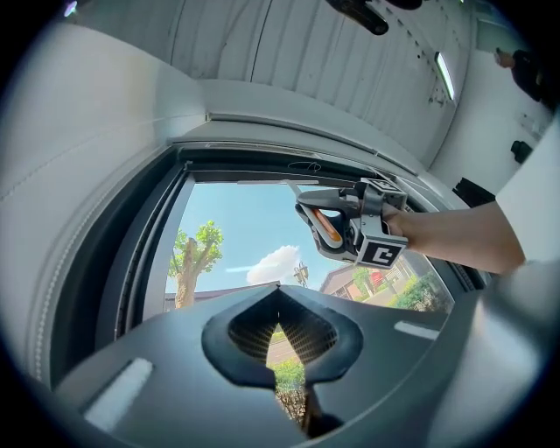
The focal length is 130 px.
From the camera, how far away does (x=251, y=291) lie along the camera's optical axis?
8.8cm

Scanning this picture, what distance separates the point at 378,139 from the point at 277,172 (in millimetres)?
1716

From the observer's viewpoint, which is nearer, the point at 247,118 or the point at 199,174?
the point at 199,174

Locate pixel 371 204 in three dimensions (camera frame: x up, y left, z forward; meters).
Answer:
(0.023, -0.127, 0.157)

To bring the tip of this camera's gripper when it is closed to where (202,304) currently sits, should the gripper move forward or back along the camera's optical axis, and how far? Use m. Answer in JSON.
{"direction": "back", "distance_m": 0.042}

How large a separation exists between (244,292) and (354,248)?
15.5 cm

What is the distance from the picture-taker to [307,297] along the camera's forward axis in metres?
0.08

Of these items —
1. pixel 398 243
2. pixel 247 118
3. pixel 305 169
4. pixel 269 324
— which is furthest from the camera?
pixel 247 118

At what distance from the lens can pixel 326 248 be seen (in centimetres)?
19.1

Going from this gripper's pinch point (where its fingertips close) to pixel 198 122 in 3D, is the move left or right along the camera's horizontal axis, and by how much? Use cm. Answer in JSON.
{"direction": "left", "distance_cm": 40.4}

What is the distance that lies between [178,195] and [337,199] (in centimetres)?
29.8

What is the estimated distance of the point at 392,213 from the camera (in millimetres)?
152

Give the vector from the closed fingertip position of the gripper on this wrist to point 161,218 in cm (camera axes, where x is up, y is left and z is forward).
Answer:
(5.8, 19.3, 5.9)

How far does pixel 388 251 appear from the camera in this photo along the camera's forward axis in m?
0.13

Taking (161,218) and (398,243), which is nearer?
(398,243)

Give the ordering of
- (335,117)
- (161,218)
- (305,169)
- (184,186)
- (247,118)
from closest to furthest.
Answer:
(161,218)
(184,186)
(305,169)
(247,118)
(335,117)

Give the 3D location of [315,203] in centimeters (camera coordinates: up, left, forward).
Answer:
(2.9, -6.0, 20.6)

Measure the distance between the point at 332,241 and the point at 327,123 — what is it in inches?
48.10

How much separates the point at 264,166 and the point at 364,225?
29.4 centimetres

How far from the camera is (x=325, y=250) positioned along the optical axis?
0.19 m

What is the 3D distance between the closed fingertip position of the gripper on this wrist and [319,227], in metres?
0.12

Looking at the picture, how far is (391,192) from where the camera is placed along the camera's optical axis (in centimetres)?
16.3

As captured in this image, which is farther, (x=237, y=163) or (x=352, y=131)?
(x=352, y=131)

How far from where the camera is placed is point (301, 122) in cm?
87.8

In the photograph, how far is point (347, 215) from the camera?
190 millimetres

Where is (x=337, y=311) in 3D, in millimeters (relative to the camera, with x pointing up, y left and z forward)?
(-51, -33, 62)

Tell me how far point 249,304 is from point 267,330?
39 millimetres
